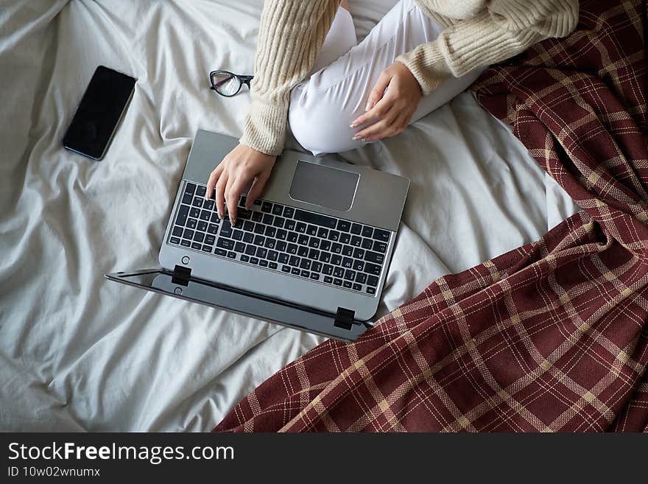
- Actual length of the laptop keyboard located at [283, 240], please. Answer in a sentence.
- In the real world, the longest dimension of the laptop keyboard located at [283, 240] is about 0.34 m.
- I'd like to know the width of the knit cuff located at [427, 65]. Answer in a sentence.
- The width of the knit cuff located at [427, 65] is 0.07 m.
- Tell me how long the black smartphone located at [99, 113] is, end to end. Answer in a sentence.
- The longest measurement of the black smartphone located at [99, 113] is around 0.15 m.
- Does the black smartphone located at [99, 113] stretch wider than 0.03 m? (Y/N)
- Y
